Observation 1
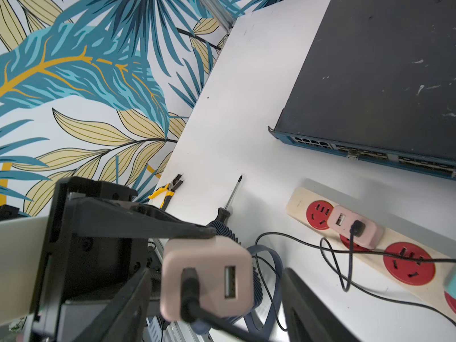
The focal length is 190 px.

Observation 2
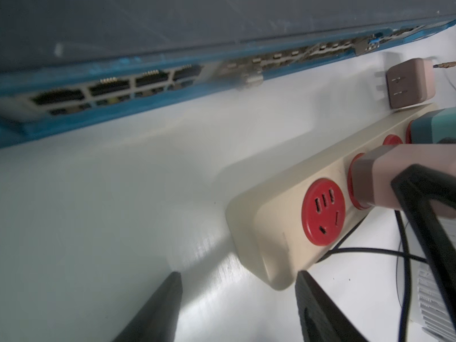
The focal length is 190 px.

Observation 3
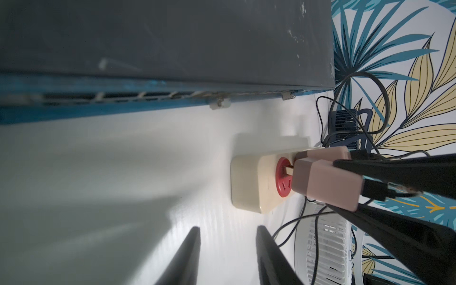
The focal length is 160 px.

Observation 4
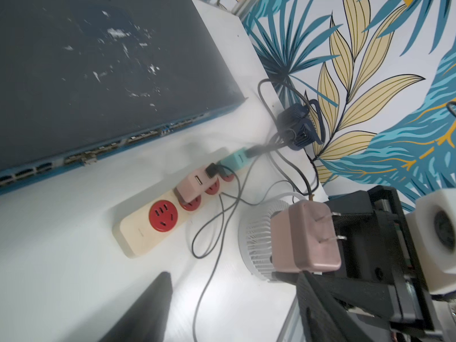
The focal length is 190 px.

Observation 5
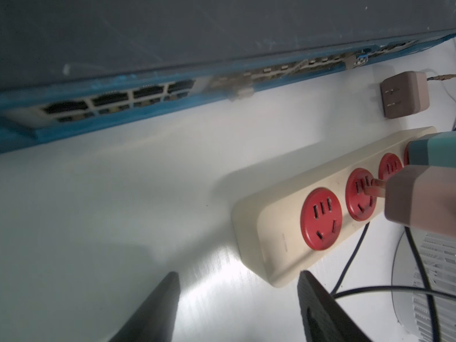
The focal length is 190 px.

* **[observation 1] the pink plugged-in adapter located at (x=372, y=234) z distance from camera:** 195 millimeters.
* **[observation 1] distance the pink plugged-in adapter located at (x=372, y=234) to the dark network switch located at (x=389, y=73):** 197 millimeters.
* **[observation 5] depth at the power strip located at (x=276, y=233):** 105 millimeters.
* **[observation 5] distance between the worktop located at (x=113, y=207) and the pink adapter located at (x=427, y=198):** 160 millimeters.
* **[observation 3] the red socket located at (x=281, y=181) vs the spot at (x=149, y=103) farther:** The red socket located at (x=281, y=181).
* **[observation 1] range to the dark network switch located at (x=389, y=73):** 261 millimeters.
